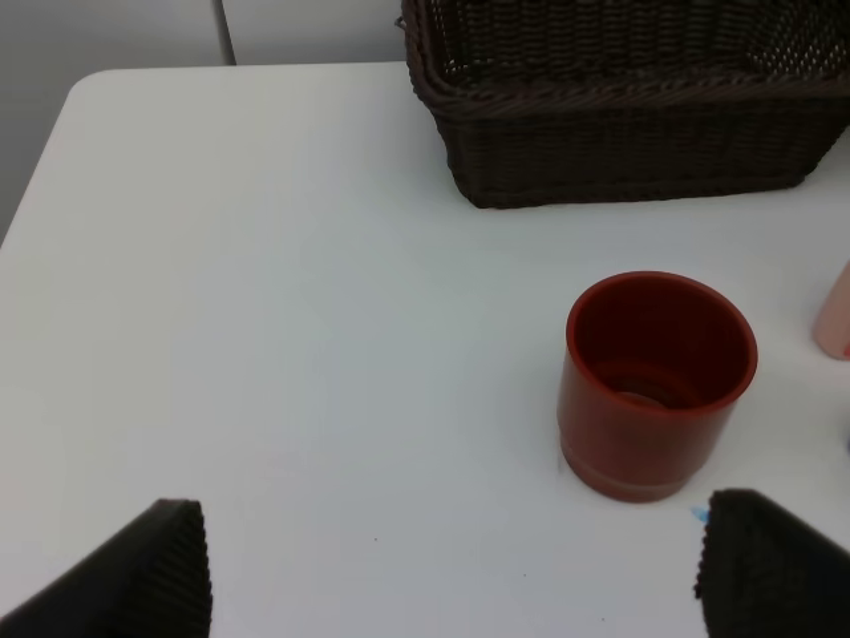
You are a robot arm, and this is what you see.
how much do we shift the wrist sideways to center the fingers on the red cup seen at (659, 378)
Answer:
That's 12.2 centimetres to the right.
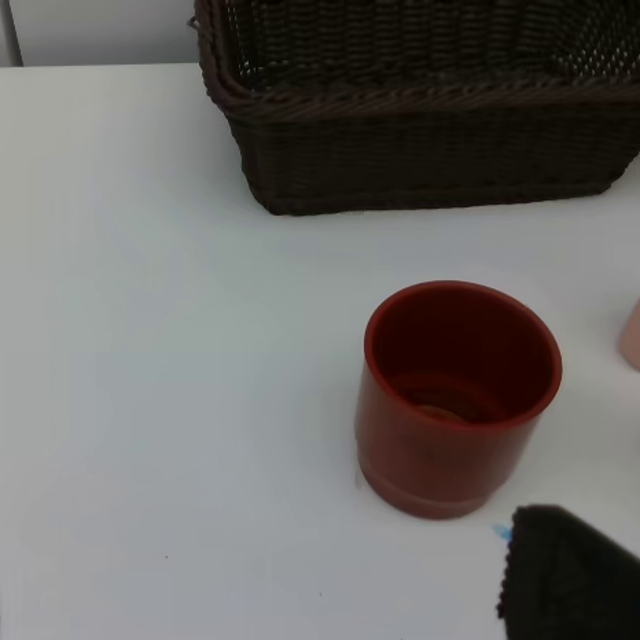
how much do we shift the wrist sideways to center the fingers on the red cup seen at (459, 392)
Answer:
That's 12.2 centimetres to the right.
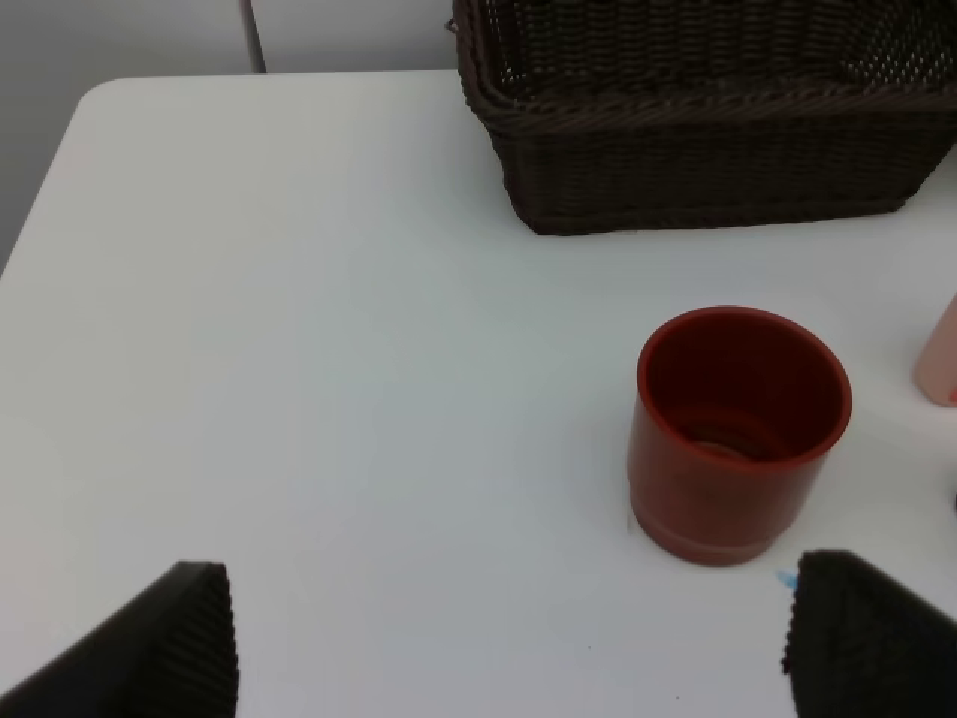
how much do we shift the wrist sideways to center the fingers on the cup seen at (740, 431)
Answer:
That's 12.2 centimetres to the right.
